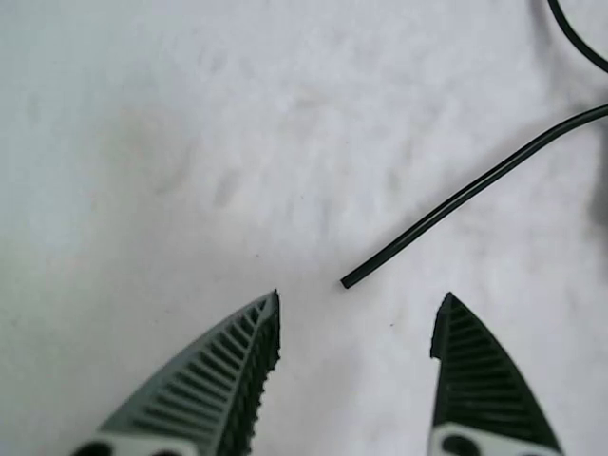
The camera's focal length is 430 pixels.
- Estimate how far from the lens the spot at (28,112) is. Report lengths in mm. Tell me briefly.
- Maybe 169 mm.
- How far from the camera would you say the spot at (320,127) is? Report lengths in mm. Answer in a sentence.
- The spot at (320,127) sits about 152 mm away.
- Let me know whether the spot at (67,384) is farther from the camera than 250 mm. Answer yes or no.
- No.
